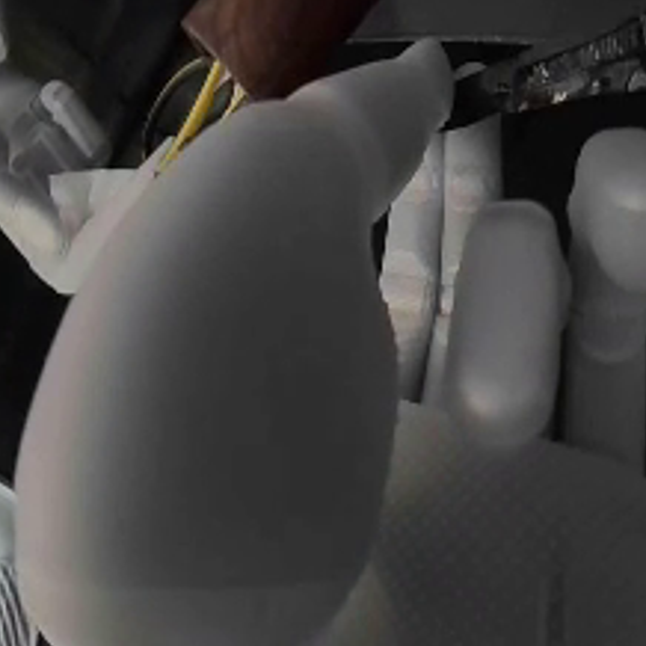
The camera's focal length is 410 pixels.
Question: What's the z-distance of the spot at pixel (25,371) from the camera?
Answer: Around 1040 mm.

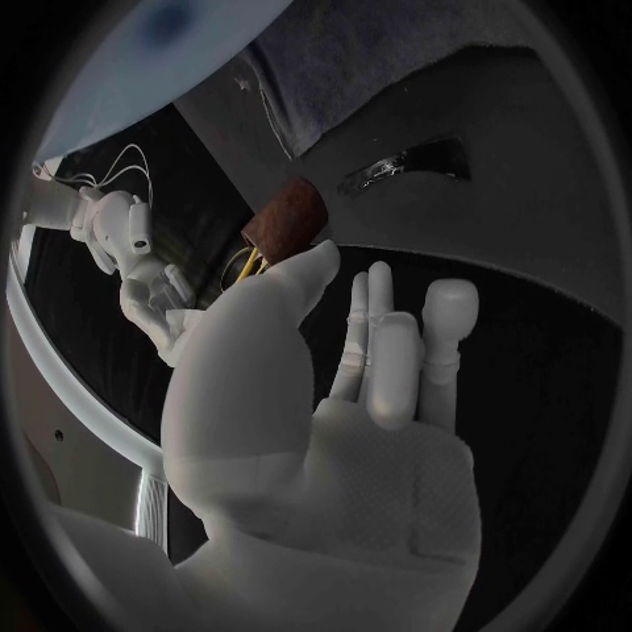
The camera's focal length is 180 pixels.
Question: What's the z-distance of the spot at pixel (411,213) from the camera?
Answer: Around 171 mm.

